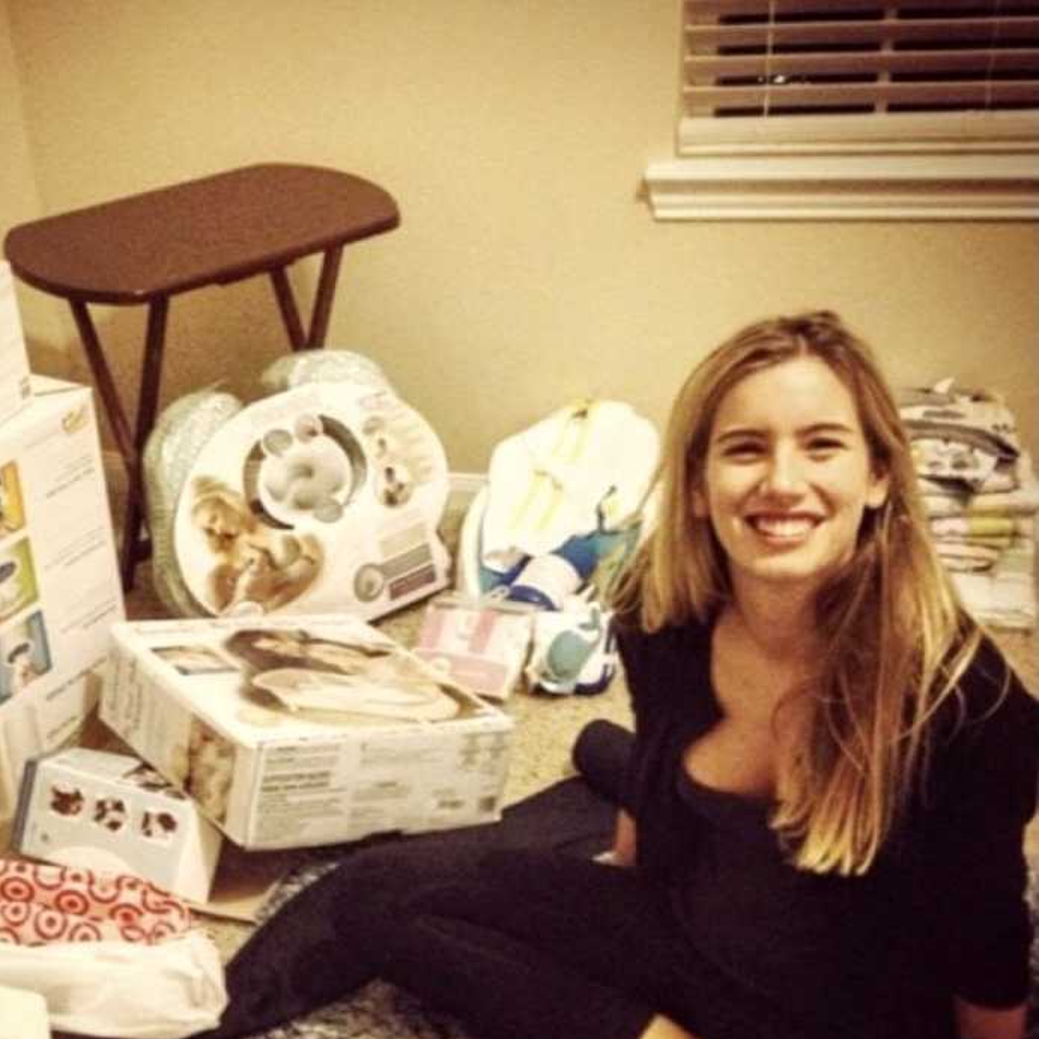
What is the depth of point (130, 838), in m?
1.566
